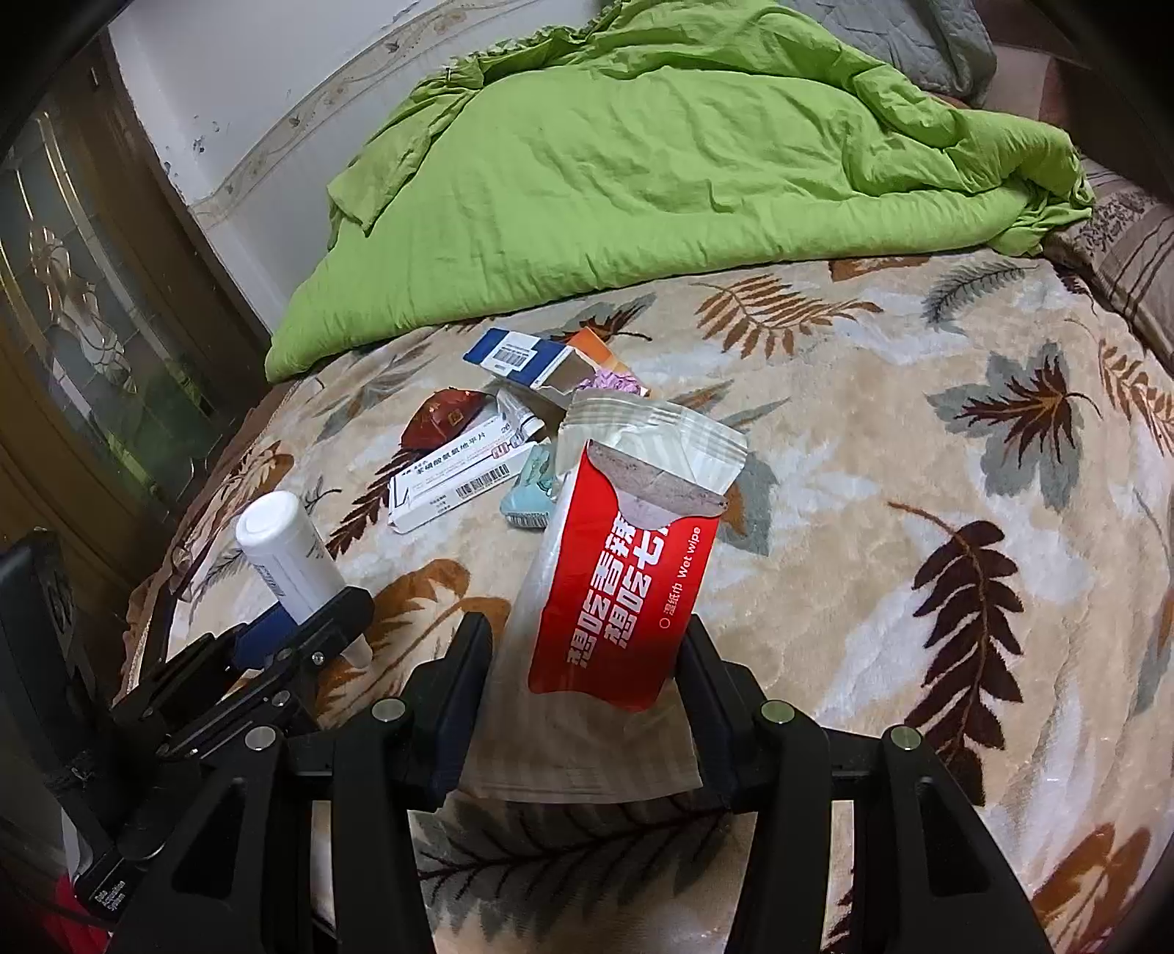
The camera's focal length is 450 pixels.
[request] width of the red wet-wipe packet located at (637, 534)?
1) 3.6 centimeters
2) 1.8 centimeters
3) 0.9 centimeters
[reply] 1) 3.6 centimeters
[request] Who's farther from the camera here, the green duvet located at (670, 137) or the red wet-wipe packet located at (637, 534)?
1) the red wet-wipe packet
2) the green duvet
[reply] 2) the green duvet
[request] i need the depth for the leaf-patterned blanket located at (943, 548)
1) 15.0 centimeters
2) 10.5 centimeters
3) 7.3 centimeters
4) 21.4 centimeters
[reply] 1) 15.0 centimeters
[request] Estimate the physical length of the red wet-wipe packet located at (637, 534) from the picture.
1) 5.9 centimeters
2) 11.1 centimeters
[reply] 1) 5.9 centimeters
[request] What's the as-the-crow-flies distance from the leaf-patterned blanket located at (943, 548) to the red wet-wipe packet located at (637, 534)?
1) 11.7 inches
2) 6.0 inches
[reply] 2) 6.0 inches
